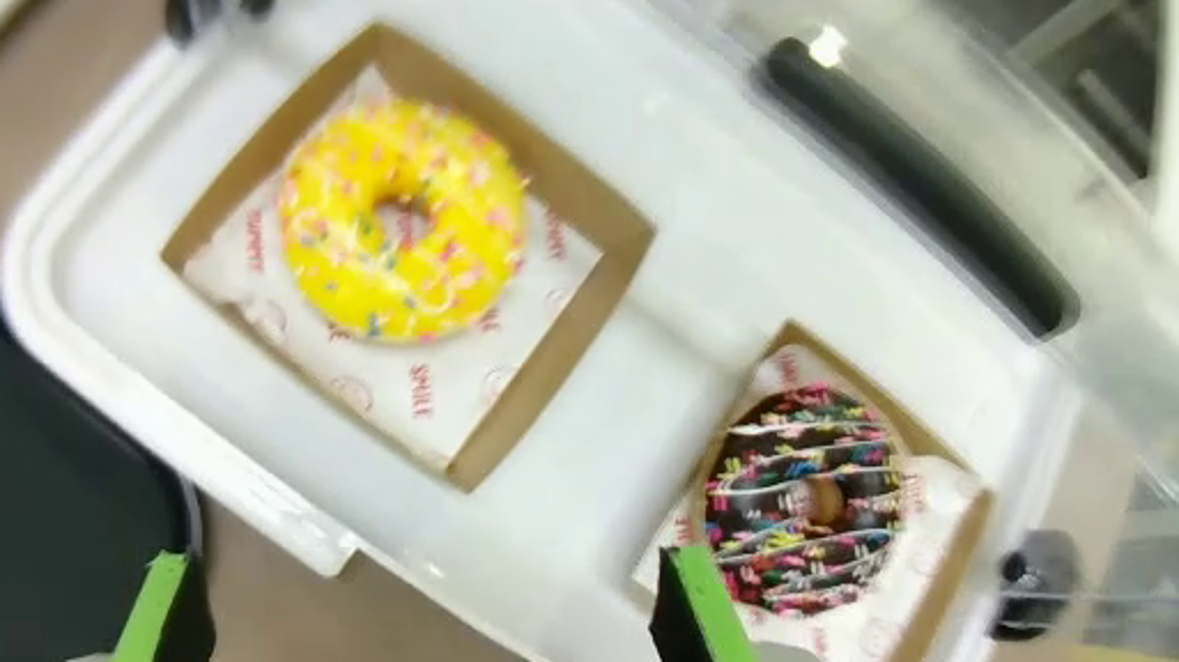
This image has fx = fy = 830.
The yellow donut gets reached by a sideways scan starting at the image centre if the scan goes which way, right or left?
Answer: left
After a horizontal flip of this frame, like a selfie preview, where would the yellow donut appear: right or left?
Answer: right
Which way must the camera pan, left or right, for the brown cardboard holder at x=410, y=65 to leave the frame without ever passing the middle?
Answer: right
